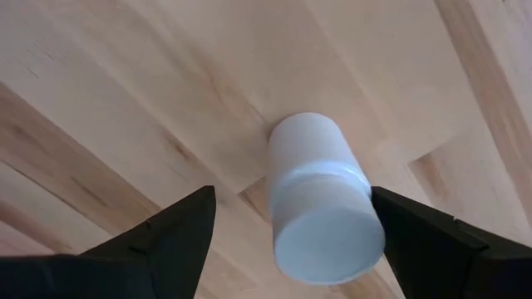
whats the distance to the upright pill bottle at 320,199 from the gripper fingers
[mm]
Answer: 29 mm.
